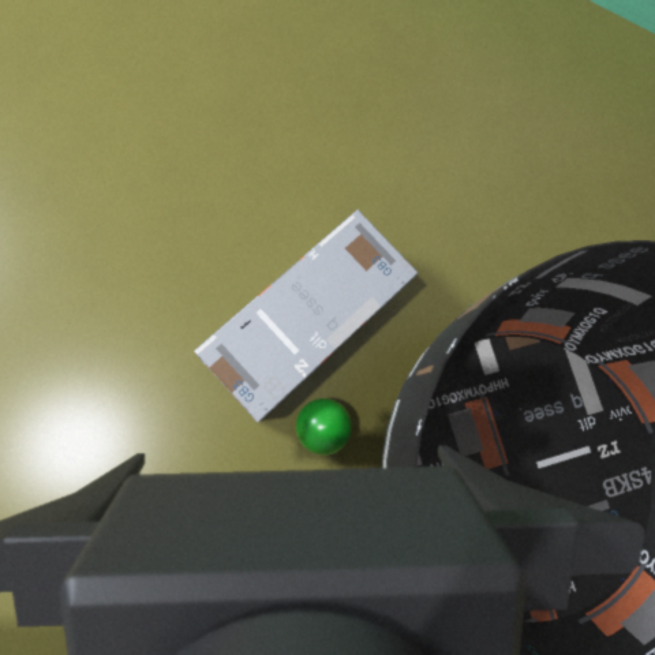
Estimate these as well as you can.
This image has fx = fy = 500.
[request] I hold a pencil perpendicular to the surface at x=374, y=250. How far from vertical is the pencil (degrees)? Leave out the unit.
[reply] 0
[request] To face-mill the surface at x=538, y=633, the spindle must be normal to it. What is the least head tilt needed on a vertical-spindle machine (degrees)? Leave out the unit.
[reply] 66
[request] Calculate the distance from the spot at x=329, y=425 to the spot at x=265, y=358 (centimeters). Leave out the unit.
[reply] 6.1
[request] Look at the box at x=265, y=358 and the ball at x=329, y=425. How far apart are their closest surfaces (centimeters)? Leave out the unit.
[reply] 1.4
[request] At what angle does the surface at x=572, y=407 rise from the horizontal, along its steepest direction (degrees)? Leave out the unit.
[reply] 0
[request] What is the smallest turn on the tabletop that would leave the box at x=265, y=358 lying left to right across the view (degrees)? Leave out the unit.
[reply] 44
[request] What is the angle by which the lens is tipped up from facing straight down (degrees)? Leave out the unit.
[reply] 14
